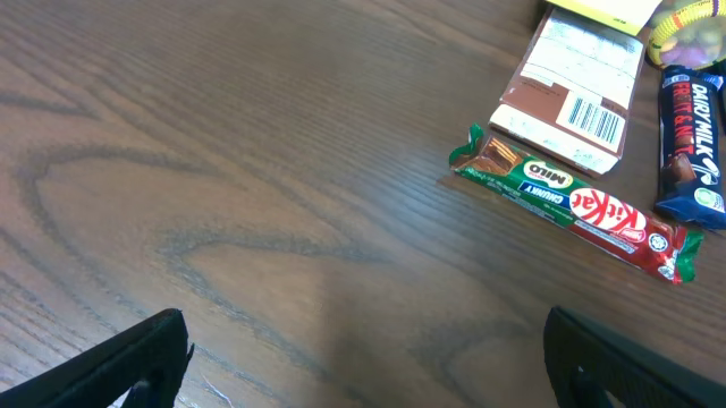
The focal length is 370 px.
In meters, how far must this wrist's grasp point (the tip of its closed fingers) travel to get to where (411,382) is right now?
0.090

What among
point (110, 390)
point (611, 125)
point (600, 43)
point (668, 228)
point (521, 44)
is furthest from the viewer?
point (521, 44)

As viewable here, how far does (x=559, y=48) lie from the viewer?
0.809ft

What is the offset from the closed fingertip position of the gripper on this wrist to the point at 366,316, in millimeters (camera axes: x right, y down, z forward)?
(4, 21, 84)

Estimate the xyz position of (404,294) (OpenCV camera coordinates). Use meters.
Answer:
(0.023, 0.047, 0.186)

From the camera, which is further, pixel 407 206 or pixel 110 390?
pixel 407 206

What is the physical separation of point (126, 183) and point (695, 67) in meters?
0.396

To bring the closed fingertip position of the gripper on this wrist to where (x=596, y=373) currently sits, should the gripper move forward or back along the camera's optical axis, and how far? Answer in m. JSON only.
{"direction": "back", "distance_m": 0.023}

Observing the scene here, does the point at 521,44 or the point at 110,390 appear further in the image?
the point at 521,44

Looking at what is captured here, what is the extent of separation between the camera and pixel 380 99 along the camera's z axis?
0.814 ft

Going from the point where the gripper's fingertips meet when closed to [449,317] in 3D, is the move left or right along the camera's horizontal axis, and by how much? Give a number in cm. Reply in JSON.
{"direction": "right", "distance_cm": 4.5}

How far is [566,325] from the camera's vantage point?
0.083m

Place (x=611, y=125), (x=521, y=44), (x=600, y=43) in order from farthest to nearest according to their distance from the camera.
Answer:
1. (x=521, y=44)
2. (x=600, y=43)
3. (x=611, y=125)

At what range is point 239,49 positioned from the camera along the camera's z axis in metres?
0.258

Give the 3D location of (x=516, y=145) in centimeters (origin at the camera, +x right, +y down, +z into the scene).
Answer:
(10.0, -3.6, 23.4)

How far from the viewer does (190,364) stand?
16.2cm

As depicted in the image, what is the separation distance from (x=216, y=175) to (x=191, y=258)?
0.050 m

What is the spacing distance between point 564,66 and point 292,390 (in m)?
0.250

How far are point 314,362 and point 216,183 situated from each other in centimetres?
11.0

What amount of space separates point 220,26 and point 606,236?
0.285m

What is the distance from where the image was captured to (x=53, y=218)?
0.613ft

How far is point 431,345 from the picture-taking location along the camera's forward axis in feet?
0.577

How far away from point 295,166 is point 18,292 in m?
0.144

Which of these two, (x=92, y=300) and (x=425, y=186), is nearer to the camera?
(x=92, y=300)

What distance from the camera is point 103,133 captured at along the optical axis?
21.4cm

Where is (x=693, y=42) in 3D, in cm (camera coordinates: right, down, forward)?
(24.3, -11.6, 26.6)

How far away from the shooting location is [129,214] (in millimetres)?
192
